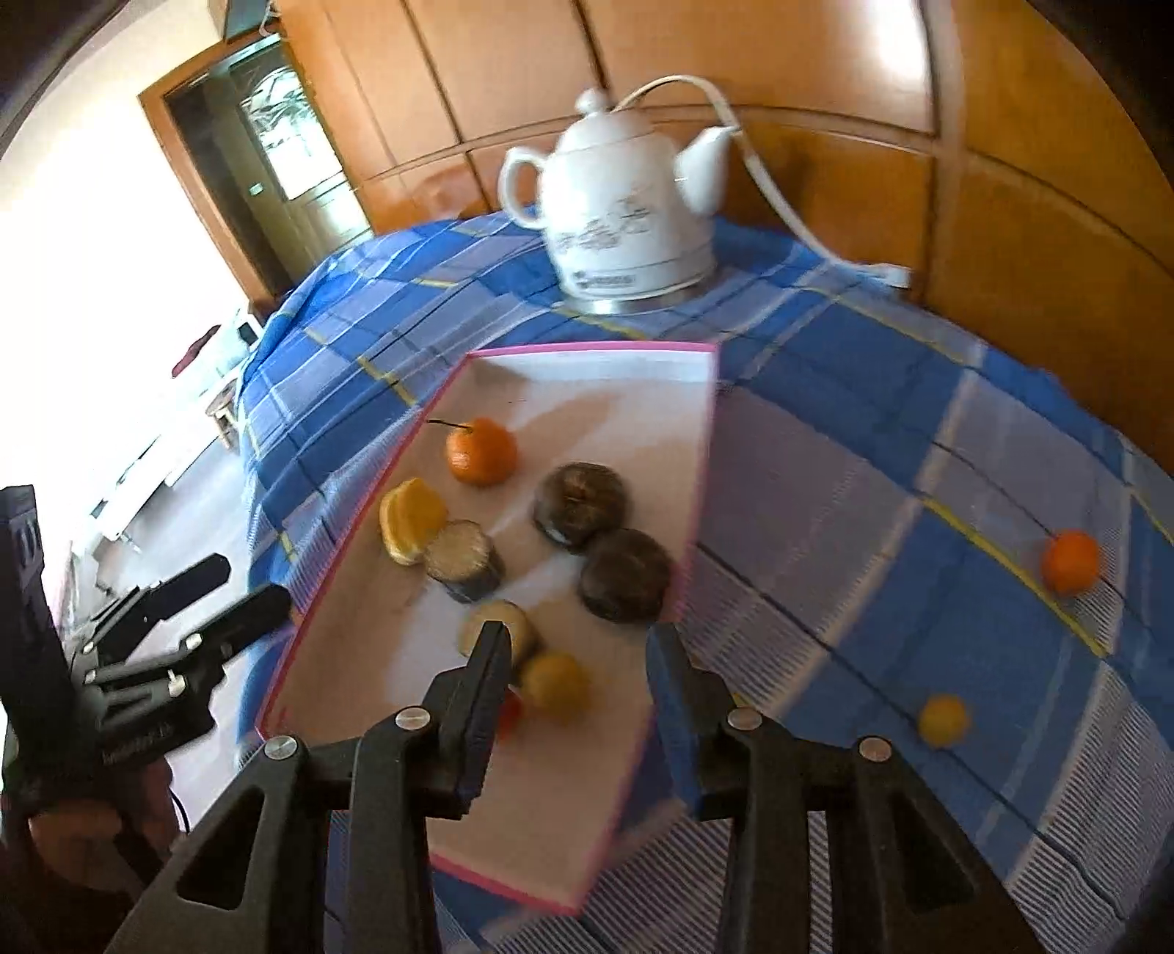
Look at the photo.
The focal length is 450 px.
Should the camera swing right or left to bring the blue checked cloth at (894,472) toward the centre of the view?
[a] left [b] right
b

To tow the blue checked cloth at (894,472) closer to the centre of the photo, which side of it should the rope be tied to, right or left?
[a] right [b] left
b

